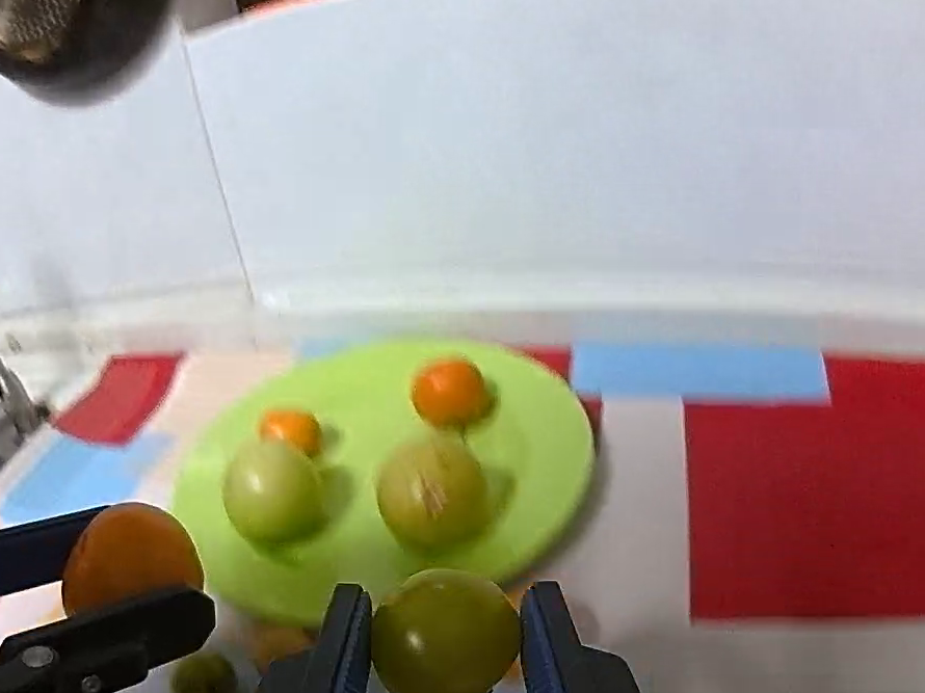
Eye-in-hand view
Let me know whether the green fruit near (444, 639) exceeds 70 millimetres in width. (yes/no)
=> no
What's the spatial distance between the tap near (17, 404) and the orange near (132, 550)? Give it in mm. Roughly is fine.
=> ~441 millimetres
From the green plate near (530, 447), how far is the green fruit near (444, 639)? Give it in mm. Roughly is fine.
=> ~215 millimetres
